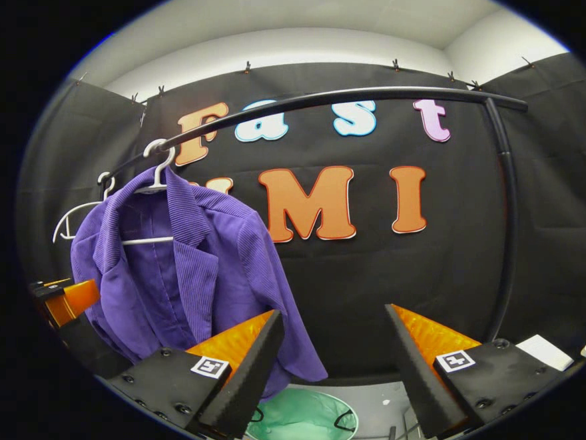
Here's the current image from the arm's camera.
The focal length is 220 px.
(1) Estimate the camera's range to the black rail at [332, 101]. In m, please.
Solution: 0.217
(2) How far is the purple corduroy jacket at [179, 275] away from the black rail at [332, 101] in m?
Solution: 0.376
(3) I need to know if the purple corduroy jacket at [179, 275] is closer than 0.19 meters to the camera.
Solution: No.
